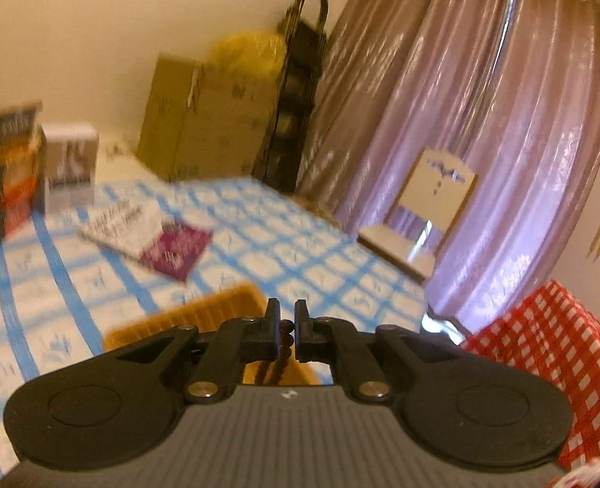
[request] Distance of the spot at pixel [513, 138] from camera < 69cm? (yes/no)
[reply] no
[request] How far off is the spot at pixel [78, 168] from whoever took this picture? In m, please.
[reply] 0.492m
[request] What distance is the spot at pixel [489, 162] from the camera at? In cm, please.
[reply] 133.9cm
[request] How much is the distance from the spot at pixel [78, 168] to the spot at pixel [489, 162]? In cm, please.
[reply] 179.0cm
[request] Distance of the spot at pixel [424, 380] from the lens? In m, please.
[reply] 0.061m
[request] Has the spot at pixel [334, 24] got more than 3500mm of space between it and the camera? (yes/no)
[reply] no
